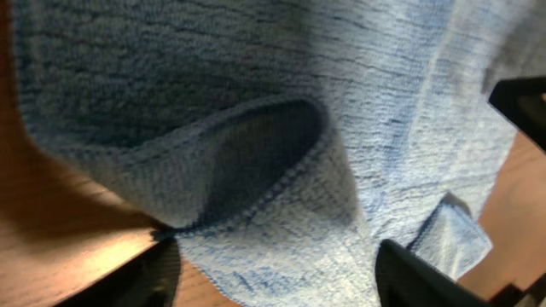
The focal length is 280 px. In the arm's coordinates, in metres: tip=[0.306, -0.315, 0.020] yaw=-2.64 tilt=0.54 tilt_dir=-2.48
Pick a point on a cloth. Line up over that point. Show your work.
Cloth: at (285, 122)
Spot straight below the gripper: (262, 240)
Gap right in the picture ≈ 0.017 m
Gap up in the picture ≈ 0.039 m
Picture right, in the arm's axes = (cos(yaw), sin(yaw)) = (cos(-2.64), sin(-2.64)) = (-0.877, -0.481)
Picture up, in the arm's axes = (-sin(yaw), cos(yaw)) = (0.481, -0.877)
Move = gap right × picture right + gap up × picture up = 0.017 × (-0.877, -0.481) + 0.039 × (0.481, -0.877) = (0.004, -0.042) m
Goal = tip + move = (0.306, -0.315) + (0.004, -0.042) = (0.310, -0.357) m
Distance to move = √(0.004² + (-0.042)²) = 0.042 m
Already lined up (within 0.02 m)? 0.042 ≥ 0.02, so no
